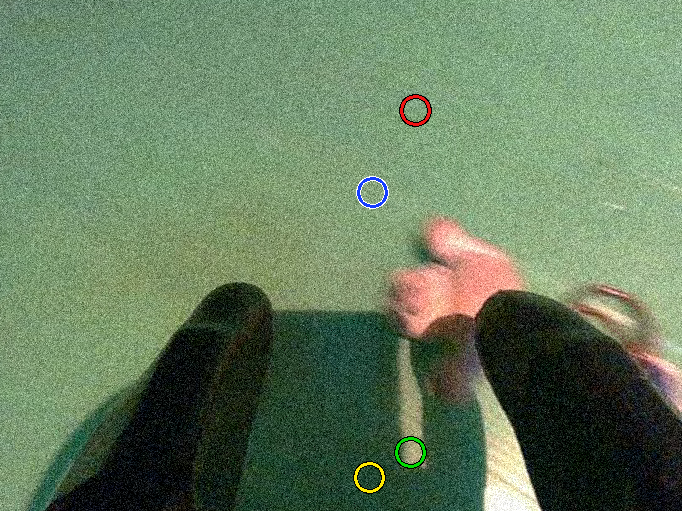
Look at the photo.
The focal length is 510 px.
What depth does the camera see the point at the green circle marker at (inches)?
Around 5.1 inches.

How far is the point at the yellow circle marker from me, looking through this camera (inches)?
Around 5.0 inches.

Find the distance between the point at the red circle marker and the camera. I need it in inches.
Around 7.4 inches.

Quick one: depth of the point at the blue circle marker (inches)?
Around 6.8 inches.

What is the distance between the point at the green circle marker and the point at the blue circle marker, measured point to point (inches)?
Around 3.3 inches.

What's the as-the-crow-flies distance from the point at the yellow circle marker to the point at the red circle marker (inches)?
Around 5.0 inches.

